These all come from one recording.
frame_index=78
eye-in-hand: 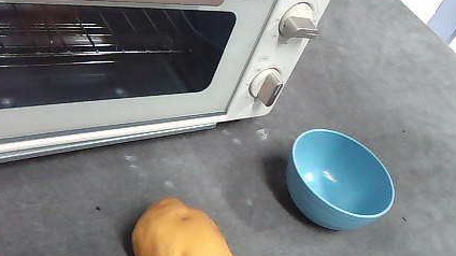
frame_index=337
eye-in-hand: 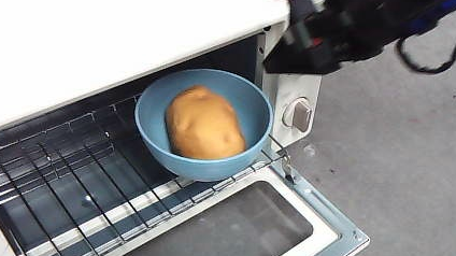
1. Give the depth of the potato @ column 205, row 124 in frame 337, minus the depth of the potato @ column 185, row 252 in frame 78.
8.4 cm
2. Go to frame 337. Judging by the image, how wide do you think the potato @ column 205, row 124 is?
about 6.5 cm
